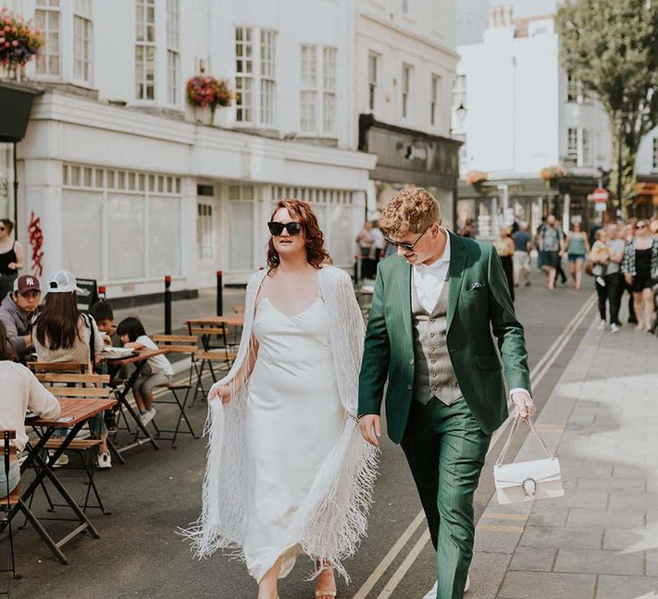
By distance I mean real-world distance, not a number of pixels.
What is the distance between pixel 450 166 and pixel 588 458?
103 feet

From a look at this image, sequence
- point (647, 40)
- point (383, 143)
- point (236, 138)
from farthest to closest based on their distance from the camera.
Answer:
point (647, 40) > point (383, 143) > point (236, 138)

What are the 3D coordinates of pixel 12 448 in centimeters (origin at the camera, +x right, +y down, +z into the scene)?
(-158, 75, 519)

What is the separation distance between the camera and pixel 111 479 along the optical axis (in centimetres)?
759

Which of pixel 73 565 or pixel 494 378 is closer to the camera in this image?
pixel 494 378

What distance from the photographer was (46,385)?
754cm

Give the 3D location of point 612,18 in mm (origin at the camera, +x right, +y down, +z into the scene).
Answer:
(12957, -12852, 47678)

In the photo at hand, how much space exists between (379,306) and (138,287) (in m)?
17.1

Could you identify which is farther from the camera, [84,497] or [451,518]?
[84,497]

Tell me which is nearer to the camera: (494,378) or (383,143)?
(494,378)

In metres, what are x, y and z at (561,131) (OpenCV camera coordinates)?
(12.02, -8.69, 53.93)

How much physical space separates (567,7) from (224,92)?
3063cm

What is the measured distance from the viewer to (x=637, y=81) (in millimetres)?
47752

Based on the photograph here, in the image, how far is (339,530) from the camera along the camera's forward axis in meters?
4.76

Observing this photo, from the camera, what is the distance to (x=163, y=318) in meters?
19.0

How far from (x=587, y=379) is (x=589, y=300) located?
40.9 feet

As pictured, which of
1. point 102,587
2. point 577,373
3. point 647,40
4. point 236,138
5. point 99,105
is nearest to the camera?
point 102,587

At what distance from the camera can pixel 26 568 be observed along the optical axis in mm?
5599

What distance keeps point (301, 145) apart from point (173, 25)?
612cm

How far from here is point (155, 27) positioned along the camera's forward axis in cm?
2156

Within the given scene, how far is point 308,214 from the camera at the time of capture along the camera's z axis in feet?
15.7

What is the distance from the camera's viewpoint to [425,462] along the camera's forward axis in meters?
4.66

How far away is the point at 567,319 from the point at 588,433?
11239 mm
